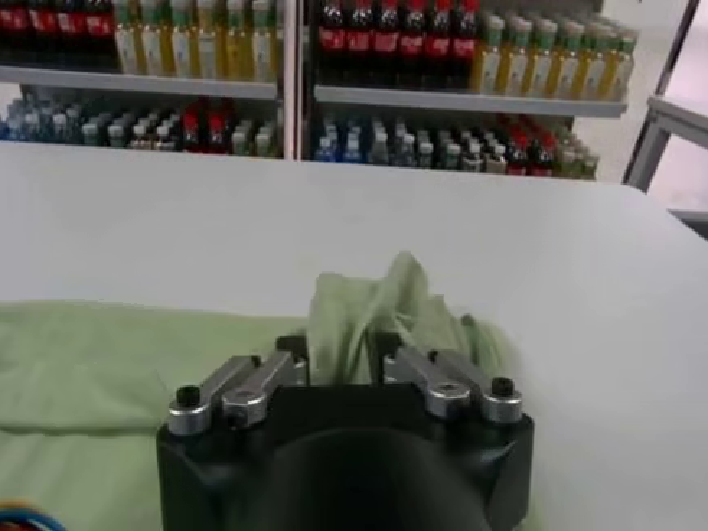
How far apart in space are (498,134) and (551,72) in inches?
10.13

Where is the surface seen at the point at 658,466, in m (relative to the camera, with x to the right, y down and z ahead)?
(0.162, 0.107, 0.254)

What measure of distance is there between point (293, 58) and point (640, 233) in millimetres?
953

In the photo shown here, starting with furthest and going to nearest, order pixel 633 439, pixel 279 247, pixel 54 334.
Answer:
1. pixel 279 247
2. pixel 54 334
3. pixel 633 439

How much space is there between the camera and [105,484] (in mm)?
217

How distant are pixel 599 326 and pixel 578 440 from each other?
118 millimetres

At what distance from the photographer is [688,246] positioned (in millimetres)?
480

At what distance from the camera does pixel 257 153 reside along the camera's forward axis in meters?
1.403

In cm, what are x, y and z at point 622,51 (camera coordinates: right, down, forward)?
(72.6, -57.9, 130.0)

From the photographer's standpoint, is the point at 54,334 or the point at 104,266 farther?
the point at 104,266

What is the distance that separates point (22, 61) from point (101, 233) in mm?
1220

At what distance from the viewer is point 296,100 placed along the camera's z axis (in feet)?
4.111

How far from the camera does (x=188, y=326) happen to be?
12.38 inches

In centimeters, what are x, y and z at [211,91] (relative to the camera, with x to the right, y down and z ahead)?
(-39.2, -47.5, 130.5)

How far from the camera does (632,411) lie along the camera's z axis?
28.5 cm

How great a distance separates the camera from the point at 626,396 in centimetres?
29.7

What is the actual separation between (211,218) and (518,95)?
1165 mm

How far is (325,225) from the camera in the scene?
0.458 meters

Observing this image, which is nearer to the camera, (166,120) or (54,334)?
(54,334)

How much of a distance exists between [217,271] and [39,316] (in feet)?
0.403

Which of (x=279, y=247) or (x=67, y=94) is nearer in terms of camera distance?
(x=279, y=247)

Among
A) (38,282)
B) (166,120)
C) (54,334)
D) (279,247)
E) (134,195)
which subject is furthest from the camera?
(166,120)

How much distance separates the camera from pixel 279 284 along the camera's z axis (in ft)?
1.204
